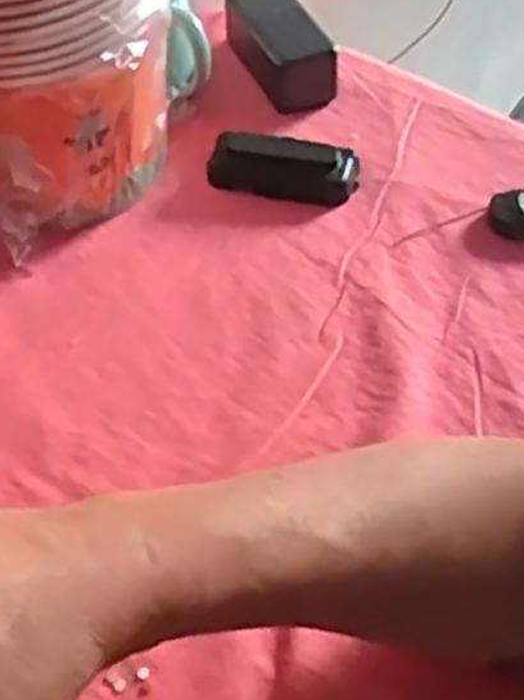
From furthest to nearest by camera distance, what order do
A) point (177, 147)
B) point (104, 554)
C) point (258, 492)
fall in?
point (177, 147), point (258, 492), point (104, 554)

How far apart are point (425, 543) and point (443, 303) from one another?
271 millimetres

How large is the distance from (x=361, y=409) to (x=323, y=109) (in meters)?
0.30

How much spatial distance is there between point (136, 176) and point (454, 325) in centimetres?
24.7

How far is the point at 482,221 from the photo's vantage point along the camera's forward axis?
65.5 centimetres

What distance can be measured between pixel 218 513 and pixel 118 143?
364mm

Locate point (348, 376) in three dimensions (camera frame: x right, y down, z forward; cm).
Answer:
(5.2, 1.6, 58.7)

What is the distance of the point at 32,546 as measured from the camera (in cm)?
30.7

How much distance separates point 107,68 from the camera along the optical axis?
22.57 inches

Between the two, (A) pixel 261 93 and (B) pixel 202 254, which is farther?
(A) pixel 261 93

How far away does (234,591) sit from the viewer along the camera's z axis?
13.33 inches

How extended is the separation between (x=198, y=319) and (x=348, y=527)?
0.27 meters

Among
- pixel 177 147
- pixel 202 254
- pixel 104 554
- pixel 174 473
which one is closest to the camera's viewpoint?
pixel 104 554

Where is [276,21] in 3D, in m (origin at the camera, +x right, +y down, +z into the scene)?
(0.012, -0.263, 0.747)

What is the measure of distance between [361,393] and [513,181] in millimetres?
229

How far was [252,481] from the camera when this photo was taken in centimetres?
37.1

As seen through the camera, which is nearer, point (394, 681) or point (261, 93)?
point (394, 681)

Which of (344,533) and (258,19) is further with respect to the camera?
(258,19)

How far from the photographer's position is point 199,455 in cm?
54.8

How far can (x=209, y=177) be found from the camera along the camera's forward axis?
701mm

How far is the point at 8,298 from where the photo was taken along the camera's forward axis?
2.059ft

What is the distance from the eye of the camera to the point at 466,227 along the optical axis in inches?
26.11

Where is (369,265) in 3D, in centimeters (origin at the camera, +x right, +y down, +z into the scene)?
(7.2, -5.7, 64.5)
